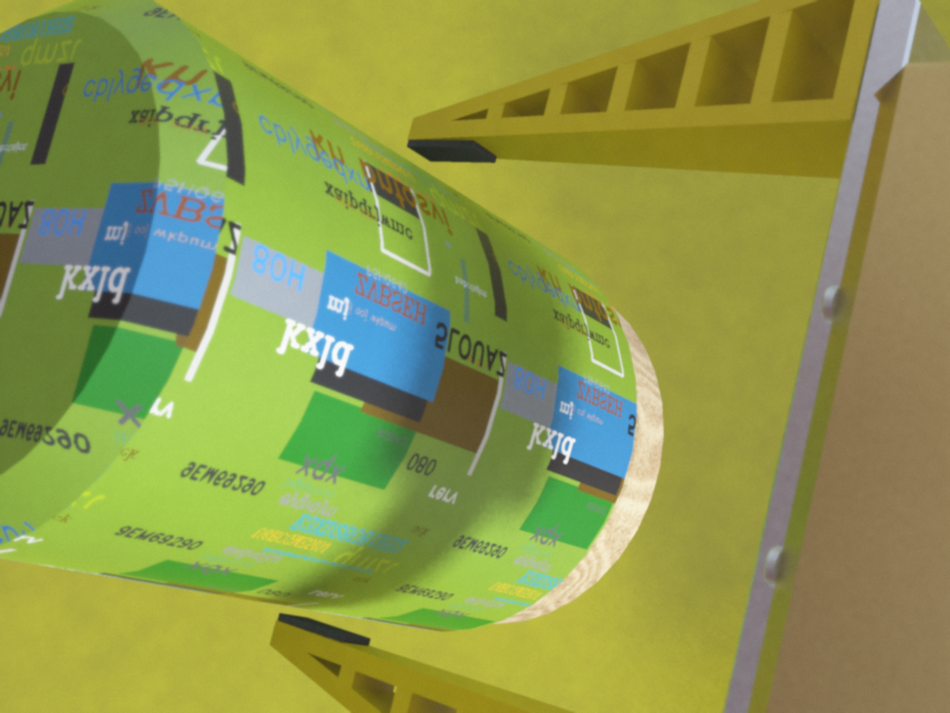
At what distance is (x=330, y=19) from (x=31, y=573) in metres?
0.74

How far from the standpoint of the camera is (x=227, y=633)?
135.6cm

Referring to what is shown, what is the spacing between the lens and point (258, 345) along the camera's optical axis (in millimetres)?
172

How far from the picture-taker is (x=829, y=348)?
0.16 meters

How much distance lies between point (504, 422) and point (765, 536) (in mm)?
61

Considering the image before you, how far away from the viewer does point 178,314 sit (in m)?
0.16

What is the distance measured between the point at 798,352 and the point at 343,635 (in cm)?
131.7

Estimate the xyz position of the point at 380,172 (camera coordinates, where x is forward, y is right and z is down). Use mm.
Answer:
(202, -15, -29)

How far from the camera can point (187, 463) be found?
172 millimetres

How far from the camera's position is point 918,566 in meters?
0.14

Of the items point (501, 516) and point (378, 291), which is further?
point (501, 516)

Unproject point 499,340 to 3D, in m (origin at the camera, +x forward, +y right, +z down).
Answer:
(0.215, 0.004, -0.003)

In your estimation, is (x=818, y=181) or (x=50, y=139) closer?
(x=50, y=139)

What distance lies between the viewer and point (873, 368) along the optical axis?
0.15m

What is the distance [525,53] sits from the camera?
1580 millimetres

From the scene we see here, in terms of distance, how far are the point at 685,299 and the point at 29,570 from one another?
0.79 meters

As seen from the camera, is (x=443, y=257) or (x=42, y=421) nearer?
(x=42, y=421)
